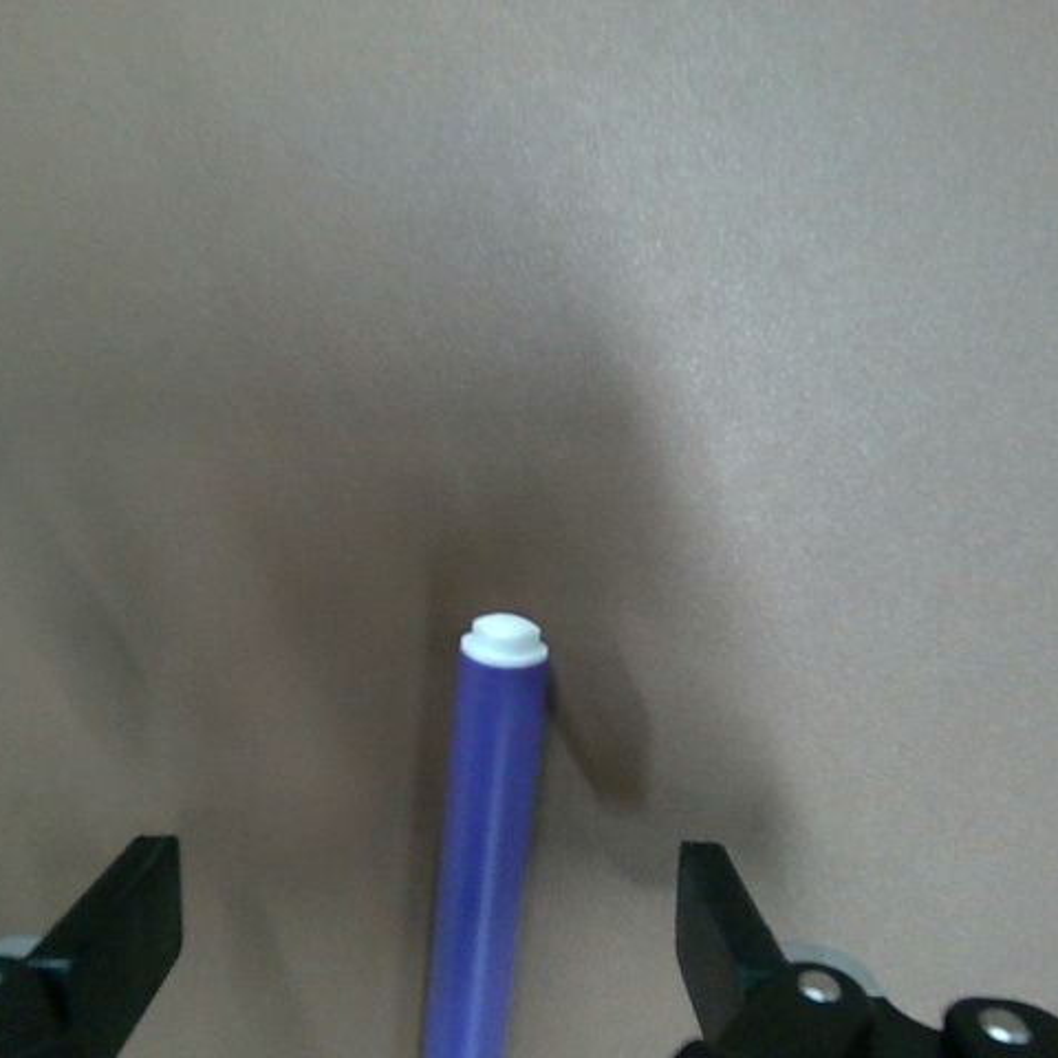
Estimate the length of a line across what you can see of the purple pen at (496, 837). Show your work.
True size ≈ 1.5 cm
Endpoints: (443, 832), (529, 841)
Size in pixels = √((529 - 443)² + (841 - 832)²) = 86 px
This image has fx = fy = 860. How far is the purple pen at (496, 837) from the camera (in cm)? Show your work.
Depth = focal length × true size / size in pixels = 860 × 1.5 / 86 = 15.0 cm
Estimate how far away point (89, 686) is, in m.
0.156
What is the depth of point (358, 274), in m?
0.139
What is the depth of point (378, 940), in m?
0.162
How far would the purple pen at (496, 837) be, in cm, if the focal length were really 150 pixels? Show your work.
Depth = focal length × true size / size in pixels = 150 × 1.5 / 86 = 2.6 cm
